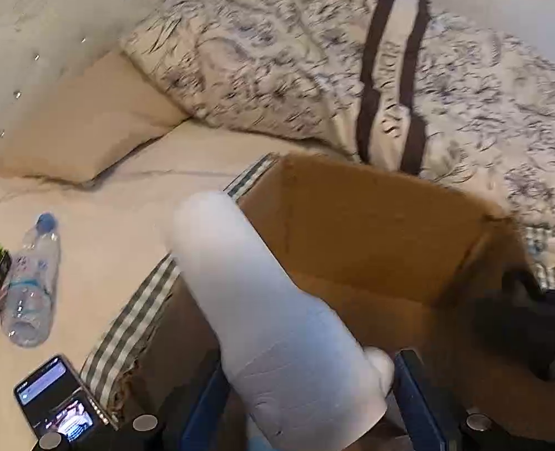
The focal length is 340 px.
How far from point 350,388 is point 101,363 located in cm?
30.7

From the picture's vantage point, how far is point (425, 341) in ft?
1.016

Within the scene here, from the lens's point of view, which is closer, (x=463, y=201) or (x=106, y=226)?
(x=463, y=201)

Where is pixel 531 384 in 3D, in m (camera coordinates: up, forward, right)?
(-0.095, 0.152, 0.158)

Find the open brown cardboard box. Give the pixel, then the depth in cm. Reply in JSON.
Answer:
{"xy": [380, 245], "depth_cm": 32.5}

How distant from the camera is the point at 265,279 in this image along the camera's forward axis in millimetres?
104

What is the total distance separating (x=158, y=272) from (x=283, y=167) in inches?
8.15

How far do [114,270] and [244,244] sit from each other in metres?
0.353

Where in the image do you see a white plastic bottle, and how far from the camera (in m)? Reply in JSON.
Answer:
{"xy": [280, 328], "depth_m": 0.091}

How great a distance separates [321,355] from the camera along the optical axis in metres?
0.087

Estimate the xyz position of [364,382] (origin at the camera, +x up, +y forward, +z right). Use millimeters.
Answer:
(-43, 84, 24)

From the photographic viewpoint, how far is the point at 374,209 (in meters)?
0.304

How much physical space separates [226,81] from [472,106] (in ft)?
1.675

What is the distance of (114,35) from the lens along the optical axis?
96.2 centimetres

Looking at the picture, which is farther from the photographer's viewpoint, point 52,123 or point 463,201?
point 52,123

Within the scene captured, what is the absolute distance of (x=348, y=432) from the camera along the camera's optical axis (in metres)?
0.080

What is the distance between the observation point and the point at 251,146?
0.659 m

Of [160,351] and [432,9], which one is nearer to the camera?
[160,351]

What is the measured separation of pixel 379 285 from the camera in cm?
35.6
